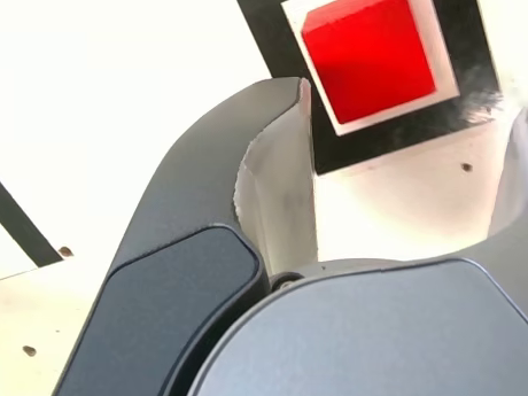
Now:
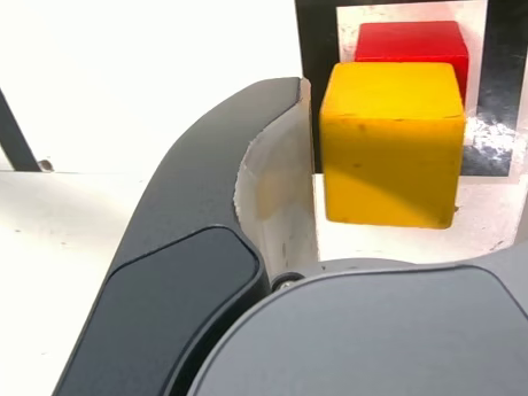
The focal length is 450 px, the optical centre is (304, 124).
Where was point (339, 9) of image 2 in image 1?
[284, 5]
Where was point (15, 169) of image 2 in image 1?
[38, 265]
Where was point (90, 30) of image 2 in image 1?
[68, 102]
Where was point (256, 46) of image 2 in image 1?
[221, 66]
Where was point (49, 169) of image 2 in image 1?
[70, 255]
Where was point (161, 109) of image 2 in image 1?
[154, 158]
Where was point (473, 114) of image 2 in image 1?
[447, 63]
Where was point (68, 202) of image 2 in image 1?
[96, 284]
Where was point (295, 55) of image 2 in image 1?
[260, 62]
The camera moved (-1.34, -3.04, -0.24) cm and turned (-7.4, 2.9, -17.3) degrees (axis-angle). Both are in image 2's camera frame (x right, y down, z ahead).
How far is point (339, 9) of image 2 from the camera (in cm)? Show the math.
Same point in image 1: (284, 5)
Lens distortion: small
With the camera's turn undone = (284, 5) rotated by (7.4, -2.9, 17.3) degrees = (307, -63)
Disparity in y = -63 - 9 = -72 px
Pixels from centre = -63 - 124 = -187 px
Depth = (focal length · move down - pixels from centre · move ahead) / disparity = (450 · (-3.04) - (-187) · (-0.24)) / (-72) = (-1368 - 44.88) / (-72) = -1412.88 / (-72) = 19.6 cm
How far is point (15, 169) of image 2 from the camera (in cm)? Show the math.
Same point in image 1: (38, 265)
Lens distortion: small
With the camera's turn undone = (38, 265) rotated by (7.4, -2.9, 17.3) degrees = (-10, 119)
Disparity in y = 119 - 169 = -50 px
Pixels from centre = 119 - 124 = -5 px
Depth = (focal length · move down - pixels from centre · move ahead) / disparity = (450 · (-3.04) - (-5) · (-0.24)) / (-50) = (-1368 - 1.2) / (-50) = -1369.2 / (-50) = 27.4 cm
